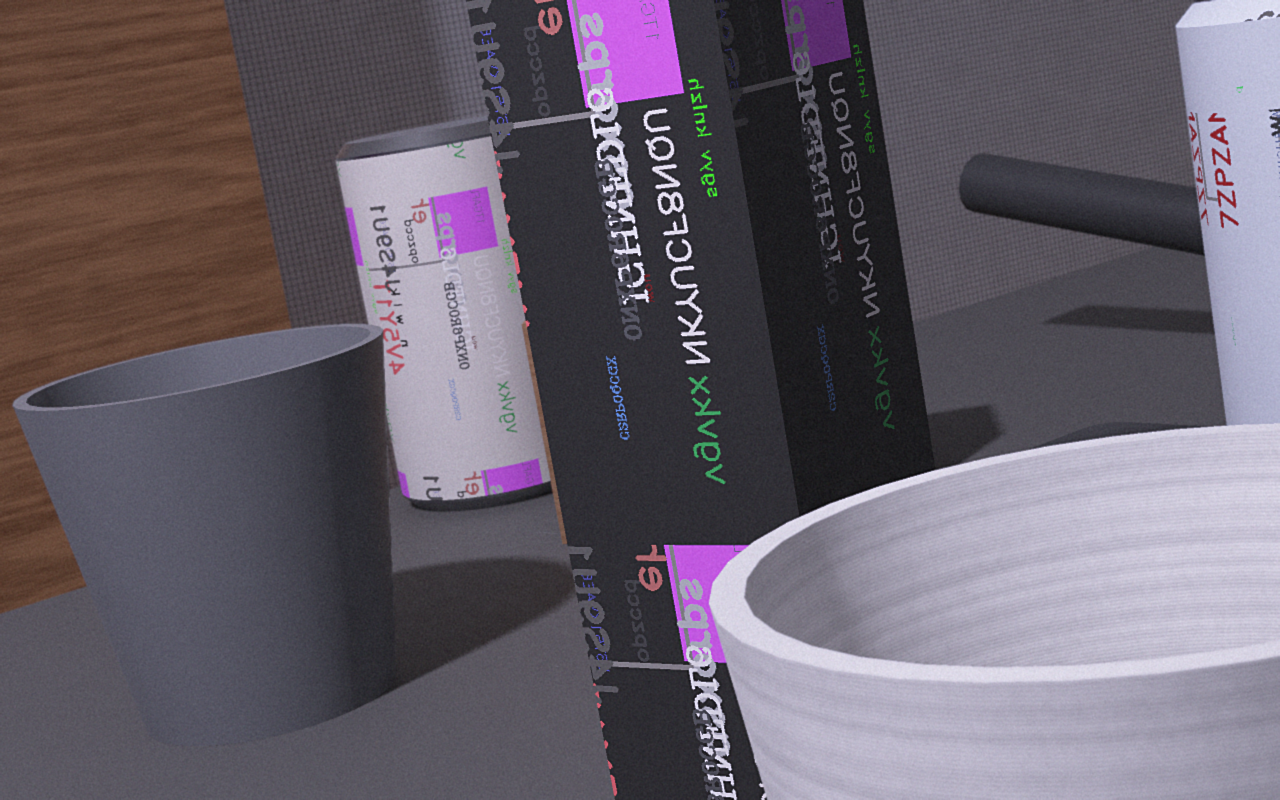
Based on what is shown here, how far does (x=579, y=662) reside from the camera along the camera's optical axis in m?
0.498

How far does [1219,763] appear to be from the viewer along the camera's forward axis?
14.4 centimetres

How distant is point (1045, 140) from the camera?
366.8 cm

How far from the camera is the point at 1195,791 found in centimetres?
14.5

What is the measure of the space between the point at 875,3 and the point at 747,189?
128.63 inches

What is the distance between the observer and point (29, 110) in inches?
66.59

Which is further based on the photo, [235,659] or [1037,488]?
[235,659]

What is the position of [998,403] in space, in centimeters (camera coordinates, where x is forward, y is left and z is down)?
(70.3, -11.9, 0.1)

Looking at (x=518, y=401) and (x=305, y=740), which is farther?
(x=518, y=401)

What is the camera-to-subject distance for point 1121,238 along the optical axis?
721 mm

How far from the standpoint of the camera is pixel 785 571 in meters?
0.194

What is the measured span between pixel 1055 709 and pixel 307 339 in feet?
1.328

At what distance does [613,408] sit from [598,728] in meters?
0.155

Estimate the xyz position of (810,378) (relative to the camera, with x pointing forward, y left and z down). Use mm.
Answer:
(300, -24, -3)

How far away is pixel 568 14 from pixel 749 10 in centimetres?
2.6

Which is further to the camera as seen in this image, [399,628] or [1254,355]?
[399,628]

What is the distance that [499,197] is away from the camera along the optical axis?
66.7cm
